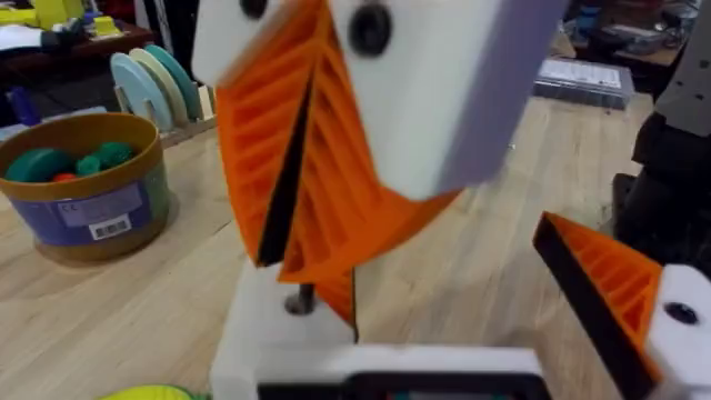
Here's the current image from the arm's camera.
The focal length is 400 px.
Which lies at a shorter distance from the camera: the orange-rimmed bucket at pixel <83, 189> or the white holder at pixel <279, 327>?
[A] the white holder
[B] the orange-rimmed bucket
[A]
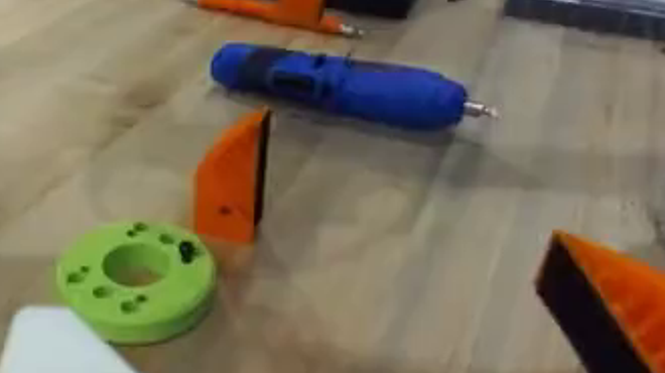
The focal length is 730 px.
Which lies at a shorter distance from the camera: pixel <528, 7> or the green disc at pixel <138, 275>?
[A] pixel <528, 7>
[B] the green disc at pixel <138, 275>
[B]
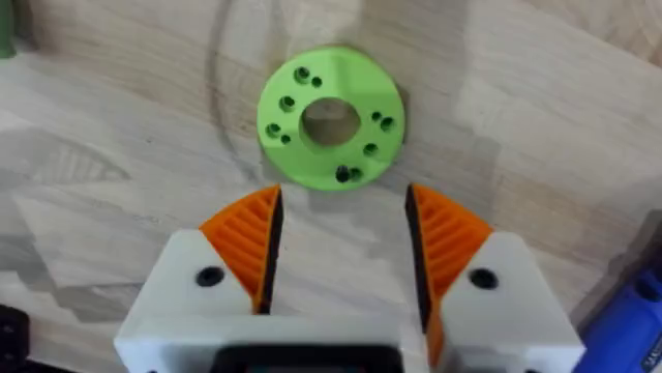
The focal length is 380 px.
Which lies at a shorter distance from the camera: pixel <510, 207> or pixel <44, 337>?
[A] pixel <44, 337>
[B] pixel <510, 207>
[B]
